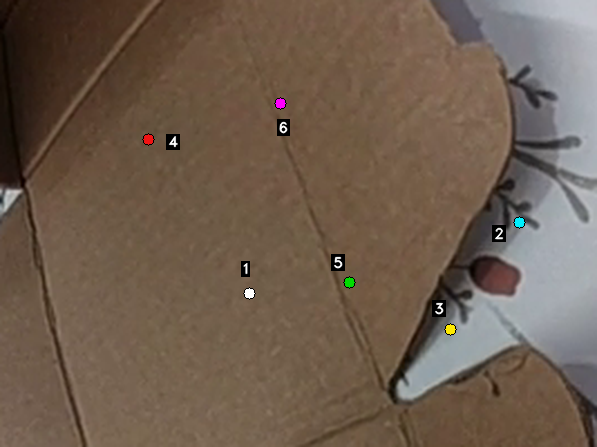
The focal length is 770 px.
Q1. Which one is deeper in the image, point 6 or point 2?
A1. point 6

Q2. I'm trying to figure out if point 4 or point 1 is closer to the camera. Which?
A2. point 1

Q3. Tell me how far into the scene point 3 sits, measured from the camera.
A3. approx. 11.0 cm

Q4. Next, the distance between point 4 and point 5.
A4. approx. 6.6 cm

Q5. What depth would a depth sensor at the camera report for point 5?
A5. approx. 12.1 cm

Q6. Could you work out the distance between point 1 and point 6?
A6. approx. 3.5 cm

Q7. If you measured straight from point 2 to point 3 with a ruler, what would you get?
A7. approx. 1.9 cm

